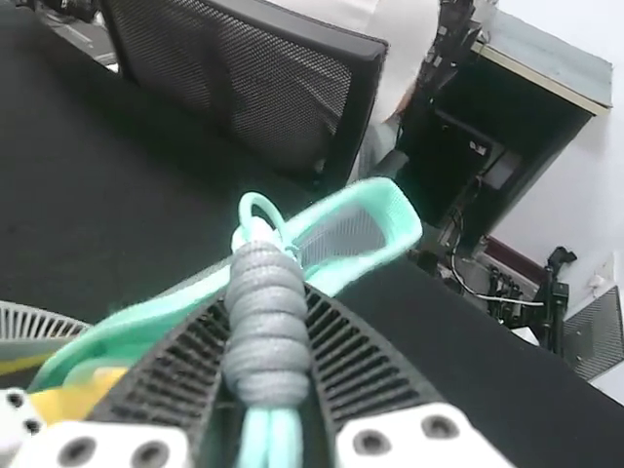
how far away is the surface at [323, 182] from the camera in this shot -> 66.9 centimetres
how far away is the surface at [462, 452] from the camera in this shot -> 7.1 centimetres
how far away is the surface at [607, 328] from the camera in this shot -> 119.3 centimetres
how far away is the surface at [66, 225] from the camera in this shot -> 36.6 centimetres
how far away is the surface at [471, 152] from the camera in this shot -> 157.2 centimetres
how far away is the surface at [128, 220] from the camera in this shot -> 38.8 centimetres
